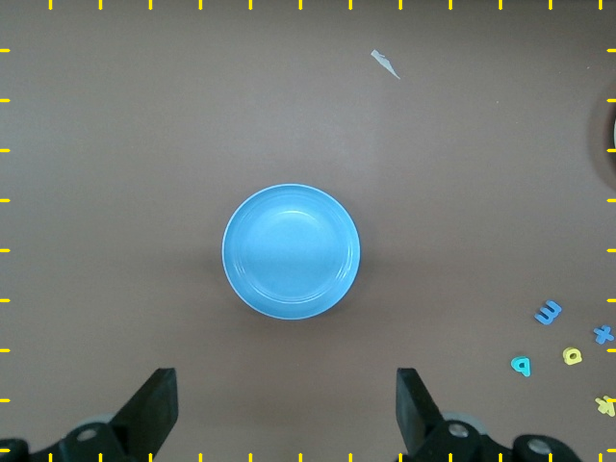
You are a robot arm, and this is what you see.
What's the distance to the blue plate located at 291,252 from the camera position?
549mm

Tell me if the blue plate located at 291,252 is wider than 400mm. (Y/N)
N

